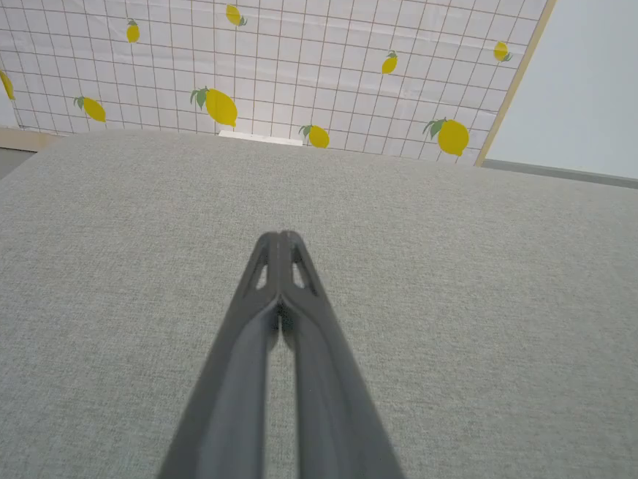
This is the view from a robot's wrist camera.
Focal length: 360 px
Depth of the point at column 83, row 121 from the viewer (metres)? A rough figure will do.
About 0.80m from the camera.
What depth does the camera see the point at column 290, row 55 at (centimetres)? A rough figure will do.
About 73cm from the camera.
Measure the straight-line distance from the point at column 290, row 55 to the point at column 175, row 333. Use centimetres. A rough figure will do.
Approximately 70cm.
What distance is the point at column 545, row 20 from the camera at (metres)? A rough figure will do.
Approximately 0.72m.
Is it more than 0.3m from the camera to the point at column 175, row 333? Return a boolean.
false
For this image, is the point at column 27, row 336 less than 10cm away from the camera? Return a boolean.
false
